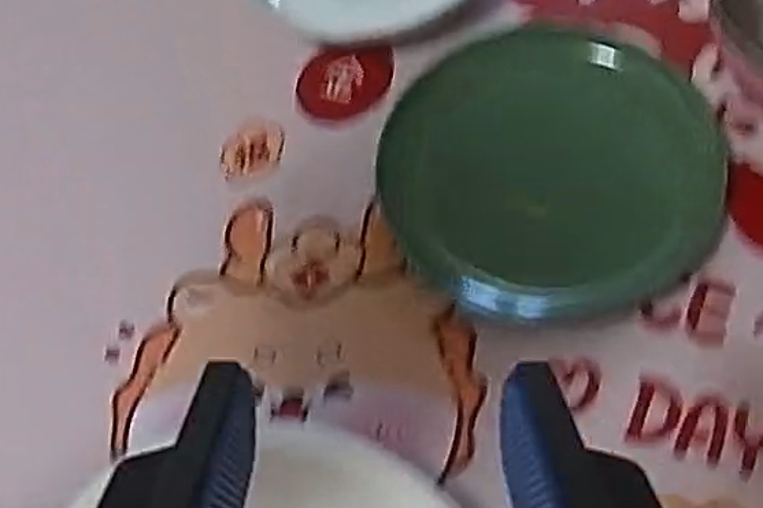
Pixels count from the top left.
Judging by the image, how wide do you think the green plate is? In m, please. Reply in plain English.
Probably around 0.174 m.
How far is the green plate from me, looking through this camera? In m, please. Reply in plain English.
0.423 m or so.
